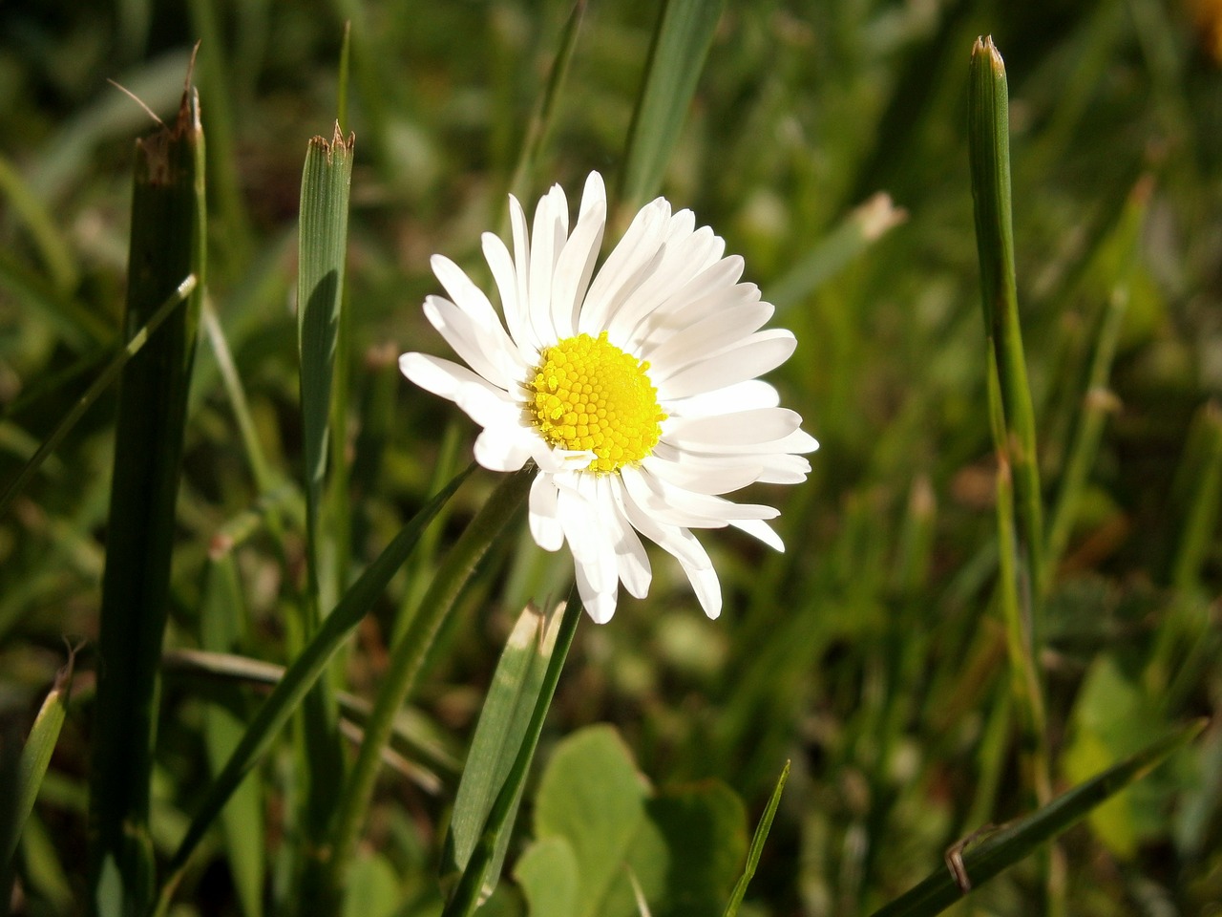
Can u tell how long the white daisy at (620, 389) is 2.4 centimetres
